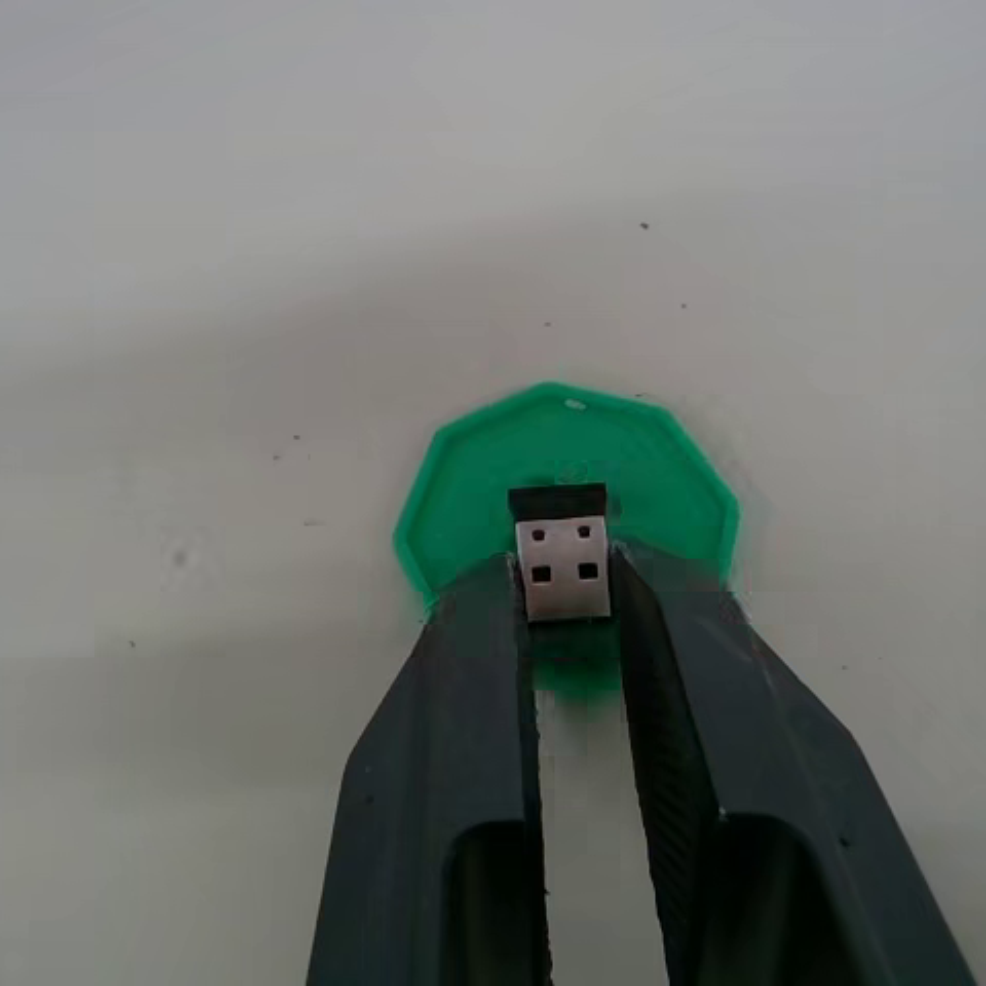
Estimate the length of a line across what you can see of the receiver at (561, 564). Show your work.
True span ≈ 1.7 cm
Edge pixels: (556, 485), (565, 618)
Span in pixels = √((565 − 556)² + (618 − 485)²) = 133 px
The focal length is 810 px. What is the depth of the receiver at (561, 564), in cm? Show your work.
Distance from the camera = focal length × true span / span in pixels = 810 × 1.7 / 133 = 10.4 cm
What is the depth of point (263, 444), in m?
0.130
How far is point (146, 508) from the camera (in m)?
0.128
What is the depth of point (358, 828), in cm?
6.1
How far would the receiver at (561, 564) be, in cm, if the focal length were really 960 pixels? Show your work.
Distance from the camera = focal length × true span / span in pixels = 960 × 1.7 / 133 = 12.3 cm
